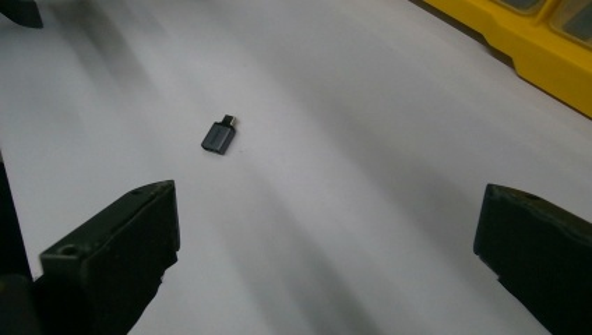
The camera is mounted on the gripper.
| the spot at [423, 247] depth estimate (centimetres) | 15 |
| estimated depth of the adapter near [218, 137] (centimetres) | 19 |
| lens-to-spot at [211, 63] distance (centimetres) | 23 |
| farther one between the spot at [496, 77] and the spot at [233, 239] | spot at [496, 77] |
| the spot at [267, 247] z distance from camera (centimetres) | 16 |
